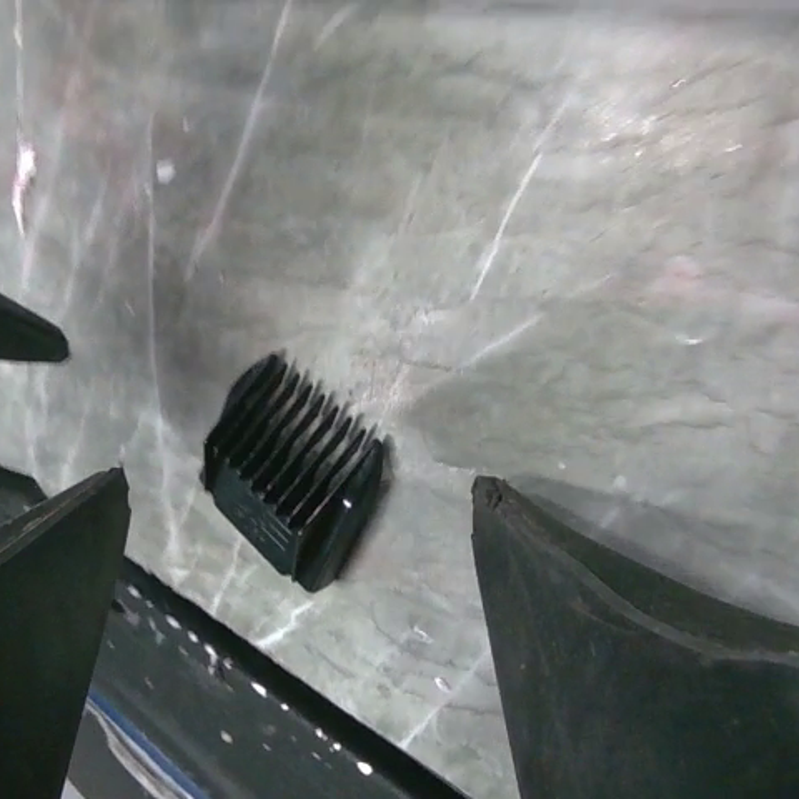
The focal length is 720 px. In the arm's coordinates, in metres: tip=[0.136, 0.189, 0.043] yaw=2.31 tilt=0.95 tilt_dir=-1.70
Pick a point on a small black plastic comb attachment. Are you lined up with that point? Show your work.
Small black plastic comb attachment: pixel (292, 470)
Going straight down, the gripper lands at: (390, 454)
Gap right in the picture ≈ -0.025 m
Gap up in the picture ≈ -0.007 m
Picture right, in the arm's axes = (cos(yaw), sin(yaw)) = (cos(2.31), sin(2.31)) = (-0.674, 0.739)
Picture up, in the arm's axes = (-sin(yaw), cos(yaw)) = (-0.739, -0.674)
Move = gap right · picture right + gap up · picture up = -0.025 · (-0.674, 0.739) + (-0.007) · (-0.739, -0.674) = (0.022, -0.014) m
New position = tip + move = (0.136, 0.189) + (0.022, -0.014) = (0.158, 0.175) m
Distance to move = √(0.022² + (-0.014)²) = 0.026 m
Lined up (within 0.02 m)? 0.026 ≥ 0.02, so no
